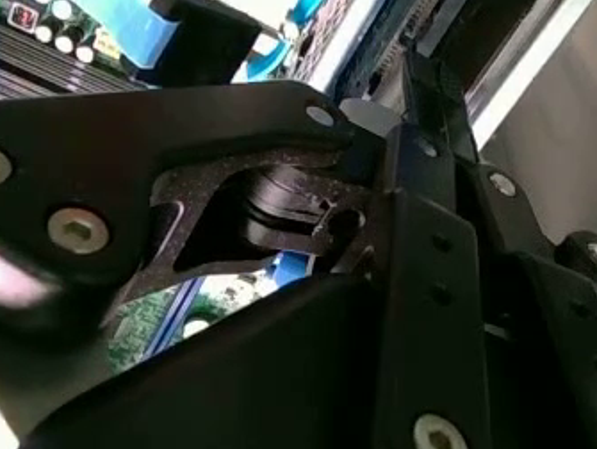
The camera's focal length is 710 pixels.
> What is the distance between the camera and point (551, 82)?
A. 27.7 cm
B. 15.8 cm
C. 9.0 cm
A. 27.7 cm
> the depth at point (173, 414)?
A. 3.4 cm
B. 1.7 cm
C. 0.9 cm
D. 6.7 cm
D. 6.7 cm
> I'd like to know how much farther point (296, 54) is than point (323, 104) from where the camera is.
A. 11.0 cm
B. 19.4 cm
A. 11.0 cm
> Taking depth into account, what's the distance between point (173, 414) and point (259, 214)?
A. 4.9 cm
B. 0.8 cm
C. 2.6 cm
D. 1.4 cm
A. 4.9 cm
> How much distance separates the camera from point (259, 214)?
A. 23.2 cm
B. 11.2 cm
B. 11.2 cm
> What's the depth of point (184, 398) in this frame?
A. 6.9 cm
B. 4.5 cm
A. 6.9 cm
